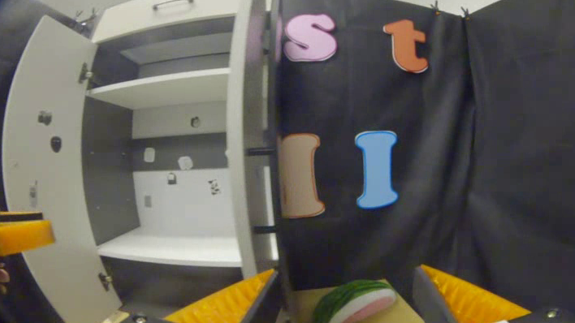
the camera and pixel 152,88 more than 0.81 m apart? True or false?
False.
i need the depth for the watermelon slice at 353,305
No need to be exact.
64 cm.
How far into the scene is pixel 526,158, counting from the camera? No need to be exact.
61 cm.
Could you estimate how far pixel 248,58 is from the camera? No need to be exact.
28 cm.
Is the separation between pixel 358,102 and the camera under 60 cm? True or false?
False.
